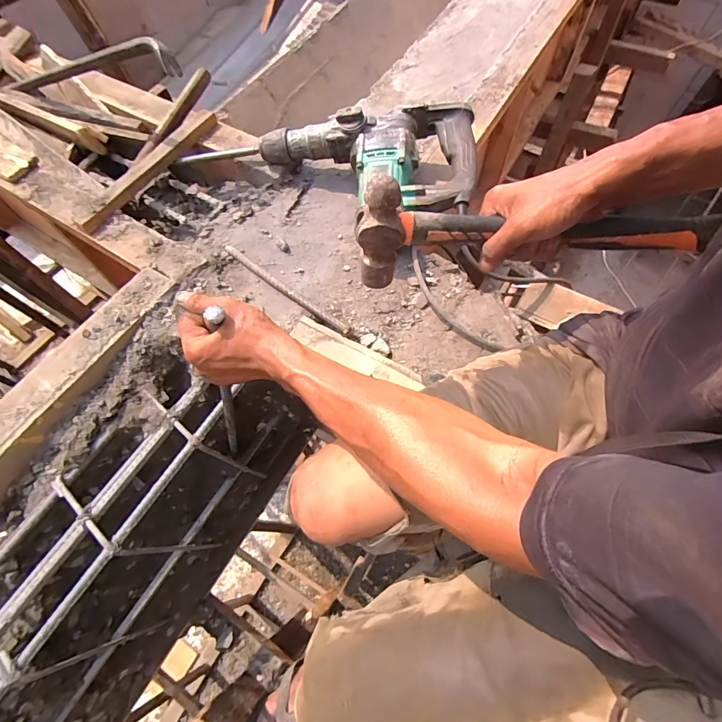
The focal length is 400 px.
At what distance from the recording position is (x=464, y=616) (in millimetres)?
370

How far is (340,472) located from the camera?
0.422m

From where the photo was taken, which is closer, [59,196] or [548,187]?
[548,187]

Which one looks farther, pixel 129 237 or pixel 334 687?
pixel 129 237

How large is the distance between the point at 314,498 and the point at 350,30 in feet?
3.948

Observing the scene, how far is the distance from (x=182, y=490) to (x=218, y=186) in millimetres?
585

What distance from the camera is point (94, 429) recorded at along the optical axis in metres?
0.562

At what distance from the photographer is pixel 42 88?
32.17 inches

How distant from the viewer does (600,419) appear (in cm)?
36.7

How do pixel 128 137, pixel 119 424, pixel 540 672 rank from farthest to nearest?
pixel 128 137, pixel 119 424, pixel 540 672

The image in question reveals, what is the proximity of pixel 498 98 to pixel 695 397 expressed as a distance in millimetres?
779

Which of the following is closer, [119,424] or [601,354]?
[601,354]

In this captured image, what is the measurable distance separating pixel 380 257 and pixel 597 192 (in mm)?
199

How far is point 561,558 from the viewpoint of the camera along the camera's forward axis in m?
0.191

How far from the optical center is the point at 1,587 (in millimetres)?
522

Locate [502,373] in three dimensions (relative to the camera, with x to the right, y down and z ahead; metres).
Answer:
(0.152, 0.013, 0.425)

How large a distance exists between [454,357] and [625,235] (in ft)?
0.829

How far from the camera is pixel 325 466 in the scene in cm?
43.4

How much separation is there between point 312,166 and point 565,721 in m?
0.801

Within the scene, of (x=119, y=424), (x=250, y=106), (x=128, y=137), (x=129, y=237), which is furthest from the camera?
(x=250, y=106)

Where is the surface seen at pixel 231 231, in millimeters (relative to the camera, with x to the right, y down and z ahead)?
(-223, -224, 682)

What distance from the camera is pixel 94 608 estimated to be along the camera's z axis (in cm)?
63.6

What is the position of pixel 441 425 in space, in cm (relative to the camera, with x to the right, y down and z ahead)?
(5.9, 4.6, 28.8)
